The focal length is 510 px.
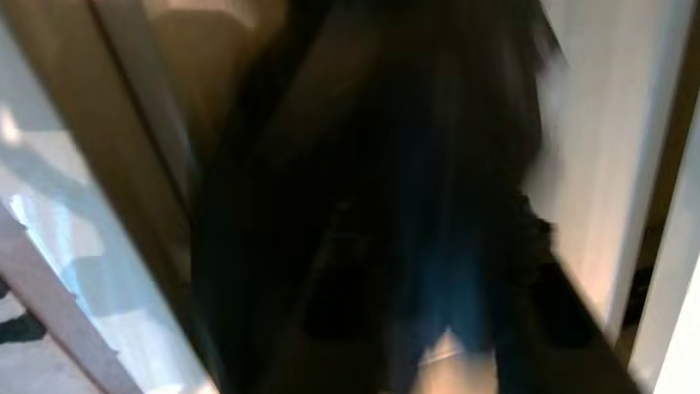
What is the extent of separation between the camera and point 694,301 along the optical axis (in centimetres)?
19.0

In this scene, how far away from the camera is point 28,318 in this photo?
1.994 feet

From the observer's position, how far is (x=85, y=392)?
692 mm

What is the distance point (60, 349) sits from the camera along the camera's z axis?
2.116 ft

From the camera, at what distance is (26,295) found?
0.598 m

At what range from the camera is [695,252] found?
0.176 metres

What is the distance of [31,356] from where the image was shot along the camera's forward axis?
63.6 cm

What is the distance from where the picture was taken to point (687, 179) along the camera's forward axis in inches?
6.58

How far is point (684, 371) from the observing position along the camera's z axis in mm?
222
